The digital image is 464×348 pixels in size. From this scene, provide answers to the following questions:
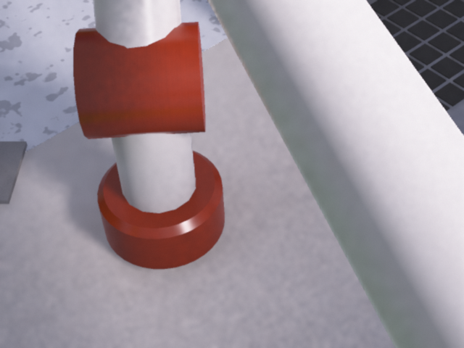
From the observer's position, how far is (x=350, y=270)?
457 mm

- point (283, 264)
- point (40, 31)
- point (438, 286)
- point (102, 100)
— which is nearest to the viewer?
point (438, 286)

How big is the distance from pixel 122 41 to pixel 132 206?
104 millimetres

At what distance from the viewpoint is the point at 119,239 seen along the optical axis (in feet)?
1.478

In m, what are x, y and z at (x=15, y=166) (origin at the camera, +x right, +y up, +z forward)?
(-0.136, 0.005, 0.518)

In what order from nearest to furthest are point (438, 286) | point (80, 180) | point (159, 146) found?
1. point (438, 286)
2. point (159, 146)
3. point (80, 180)

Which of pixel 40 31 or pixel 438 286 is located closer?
pixel 438 286

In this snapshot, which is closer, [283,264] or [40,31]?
[283,264]

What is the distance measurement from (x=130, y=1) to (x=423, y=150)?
216 millimetres

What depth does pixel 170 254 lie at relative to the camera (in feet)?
1.474

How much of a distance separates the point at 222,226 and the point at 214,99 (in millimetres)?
117

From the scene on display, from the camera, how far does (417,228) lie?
18.4 cm

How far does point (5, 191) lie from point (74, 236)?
57 millimetres

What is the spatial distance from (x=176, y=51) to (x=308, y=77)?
0.173 meters

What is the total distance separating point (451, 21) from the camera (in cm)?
58.5

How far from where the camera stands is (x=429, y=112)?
0.204 m

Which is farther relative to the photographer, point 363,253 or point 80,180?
point 80,180

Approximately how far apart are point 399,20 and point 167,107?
26.6cm

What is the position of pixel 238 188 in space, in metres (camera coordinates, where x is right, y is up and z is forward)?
(0.004, -0.009, 0.502)

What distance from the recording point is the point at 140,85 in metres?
0.378

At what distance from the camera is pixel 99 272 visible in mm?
463

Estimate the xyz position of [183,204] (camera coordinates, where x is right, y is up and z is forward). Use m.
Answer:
(-0.026, -0.016, 0.449)

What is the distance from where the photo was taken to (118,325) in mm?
439
